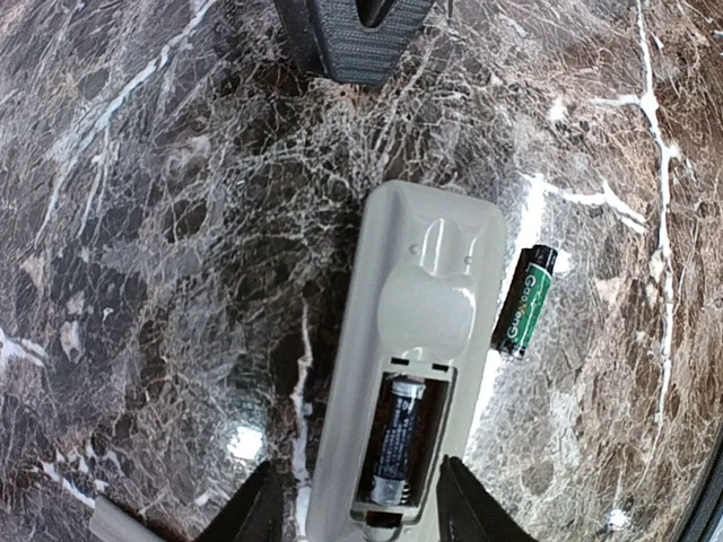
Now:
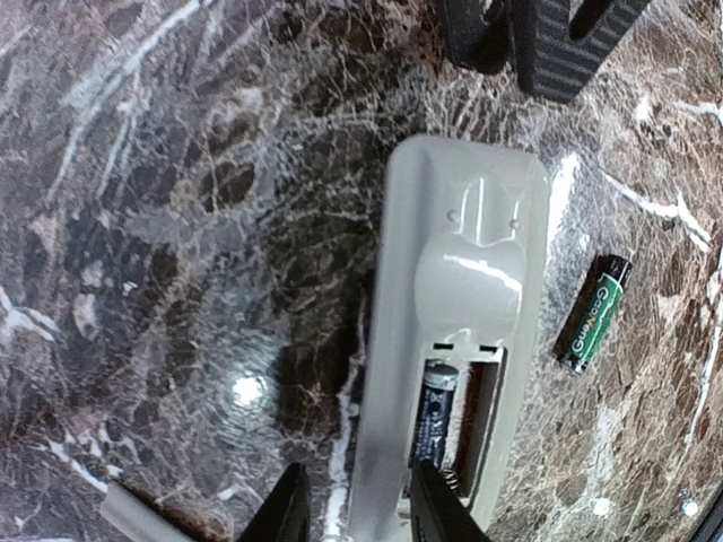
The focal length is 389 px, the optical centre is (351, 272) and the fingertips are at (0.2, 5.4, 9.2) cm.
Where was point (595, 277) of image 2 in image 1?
[523, 268]
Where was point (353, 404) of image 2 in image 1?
[306, 404]
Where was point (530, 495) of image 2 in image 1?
[495, 485]
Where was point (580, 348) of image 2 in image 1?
[514, 334]
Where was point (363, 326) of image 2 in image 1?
[307, 332]
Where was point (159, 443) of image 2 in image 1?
[139, 453]
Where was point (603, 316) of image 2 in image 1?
[534, 302]
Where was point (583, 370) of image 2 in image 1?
[522, 355]
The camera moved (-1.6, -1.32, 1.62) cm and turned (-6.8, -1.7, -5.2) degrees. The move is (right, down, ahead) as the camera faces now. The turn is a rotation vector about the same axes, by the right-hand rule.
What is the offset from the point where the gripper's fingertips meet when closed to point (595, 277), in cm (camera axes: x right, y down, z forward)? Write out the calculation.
Match in image 1: (523, 268)
Lens distortion: too large to triangulate
Estimated depth: about 11.9 cm
Right of the camera: about 8.6 cm
Down from the camera: about 0.2 cm
From the fingertips = (right, down, depth) - fingertips = (8.6, 0.2, 11.9) - (0.2, 5.4, 9.2) = (8.4, -5.2, 2.7) cm
Between the fingers? no
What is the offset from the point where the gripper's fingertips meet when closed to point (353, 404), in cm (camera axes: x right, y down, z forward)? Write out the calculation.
Match in image 1: (306, 404)
Lens distortion: small
Corrected for the turn = (306, 404) rotated by (6.8, 1.7, 5.2) degrees = (310, 350)
Parallax in y = 350 - 404 = -54 px
Pixels from centre = 350 - 272 = 78 px
Depth = (focal length * move down - pixels from centre * move ahead) / parallax = (389 * (-1.32) - 78 * 1.62) / (-54) = (-513.48 - 126.36) / (-54) = -639.84 / (-54) = 11.8 cm
Right of the camera: about 0.0 cm
Down from the camera: about 4.2 cm
From the fingertips = (right, down, depth) - fingertips = (0.0, 4.2, 11.8) - (0.2, 5.4, 9.2) = (-0.2, -1.2, 2.6) cm
Between the fingers? no
